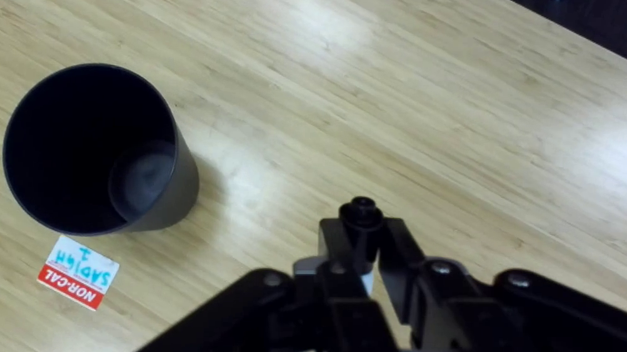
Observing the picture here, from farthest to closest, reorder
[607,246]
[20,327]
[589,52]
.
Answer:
[589,52] > [607,246] > [20,327]

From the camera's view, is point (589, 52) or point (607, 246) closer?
point (607, 246)

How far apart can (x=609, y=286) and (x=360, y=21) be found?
276 mm

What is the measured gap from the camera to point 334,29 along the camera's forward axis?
1.223 feet

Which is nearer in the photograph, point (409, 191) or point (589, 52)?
point (409, 191)

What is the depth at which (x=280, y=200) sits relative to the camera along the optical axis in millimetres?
348

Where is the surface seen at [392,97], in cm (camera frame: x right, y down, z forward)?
(6.1, -6.2, 36.6)

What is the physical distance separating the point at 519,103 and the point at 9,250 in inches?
16.00

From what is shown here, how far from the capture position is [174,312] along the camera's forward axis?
330 millimetres

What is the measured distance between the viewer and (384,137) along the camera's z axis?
361 mm

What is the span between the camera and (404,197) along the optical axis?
35.4 centimetres

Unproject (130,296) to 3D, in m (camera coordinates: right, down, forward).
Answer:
(-0.136, 0.090, 0.330)

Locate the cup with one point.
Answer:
(175, 193)

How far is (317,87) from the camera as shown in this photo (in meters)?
0.364

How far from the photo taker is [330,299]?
10.6 cm

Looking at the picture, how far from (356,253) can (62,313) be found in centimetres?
26.8

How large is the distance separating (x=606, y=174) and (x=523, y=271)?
11.58 inches

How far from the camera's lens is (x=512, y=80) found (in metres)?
0.374
